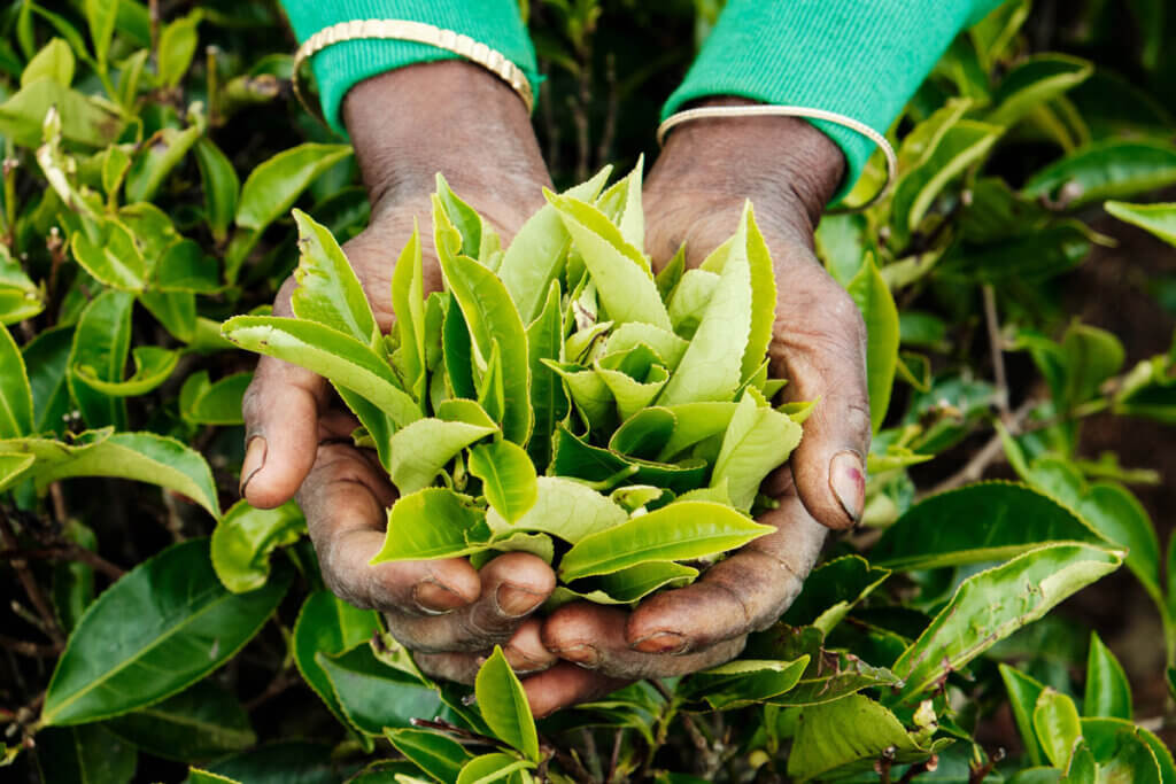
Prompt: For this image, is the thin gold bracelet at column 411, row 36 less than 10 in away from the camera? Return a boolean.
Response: False

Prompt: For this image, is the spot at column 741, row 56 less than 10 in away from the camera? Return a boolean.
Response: False

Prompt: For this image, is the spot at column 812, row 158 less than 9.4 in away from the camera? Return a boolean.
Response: False

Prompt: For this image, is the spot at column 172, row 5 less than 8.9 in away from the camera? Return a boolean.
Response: False

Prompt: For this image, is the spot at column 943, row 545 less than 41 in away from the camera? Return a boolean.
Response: True

